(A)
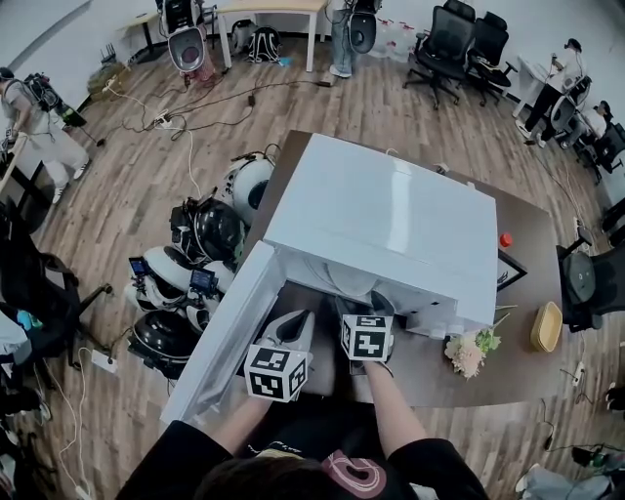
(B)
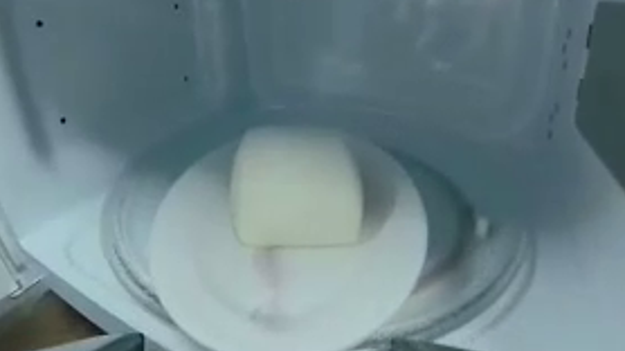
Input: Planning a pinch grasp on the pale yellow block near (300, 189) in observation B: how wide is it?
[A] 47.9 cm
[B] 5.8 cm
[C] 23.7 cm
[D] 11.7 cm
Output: B
